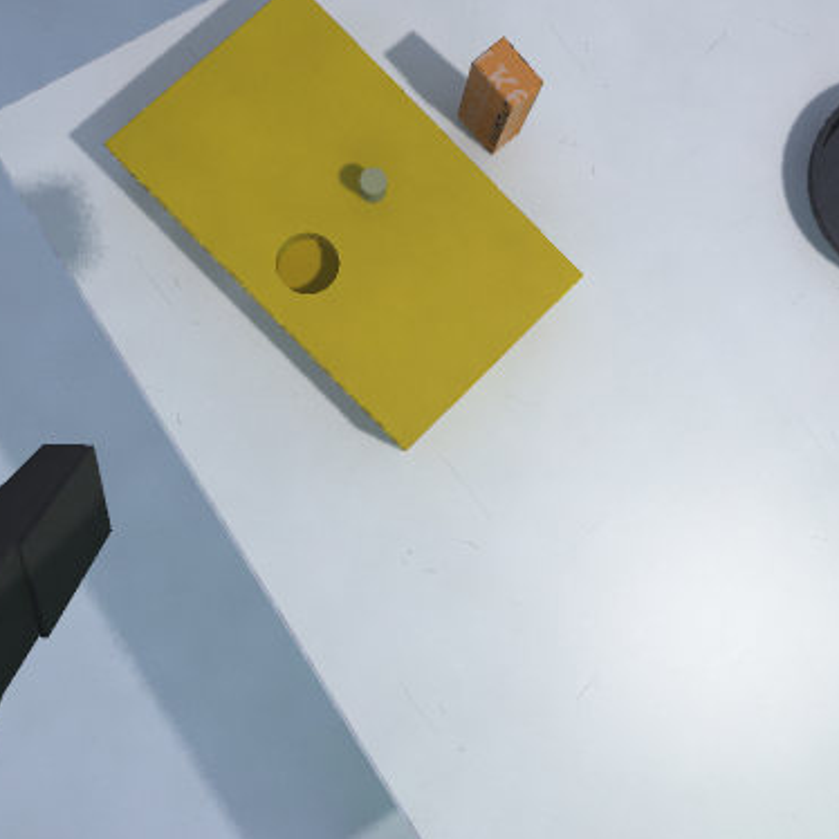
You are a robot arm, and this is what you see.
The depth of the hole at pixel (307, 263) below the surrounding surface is 13 mm.
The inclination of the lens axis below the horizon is 87 degrees.
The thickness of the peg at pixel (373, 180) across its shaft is 10 mm.
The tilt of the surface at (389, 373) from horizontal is 0 degrees.
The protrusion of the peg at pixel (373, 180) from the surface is 14 mm.
